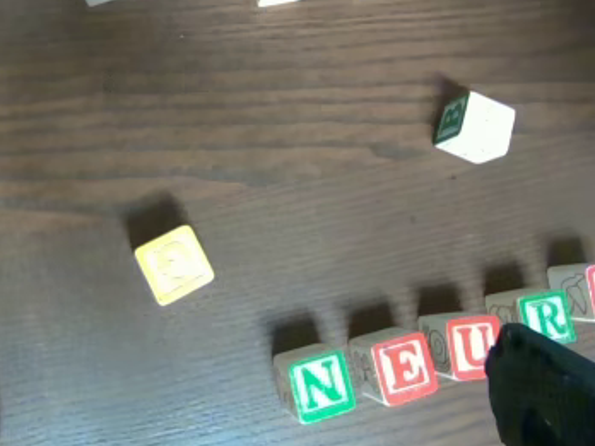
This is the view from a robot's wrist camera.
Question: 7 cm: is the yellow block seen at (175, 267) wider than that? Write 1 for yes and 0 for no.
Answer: 0

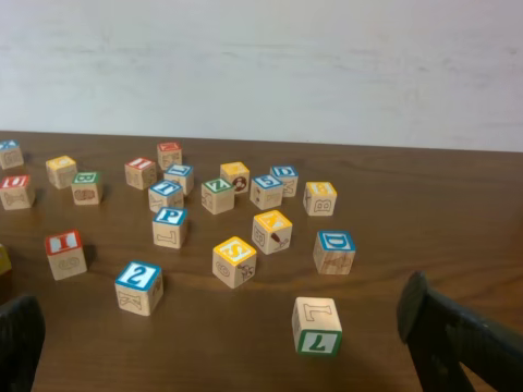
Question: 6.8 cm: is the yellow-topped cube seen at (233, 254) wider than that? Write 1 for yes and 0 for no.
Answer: 0

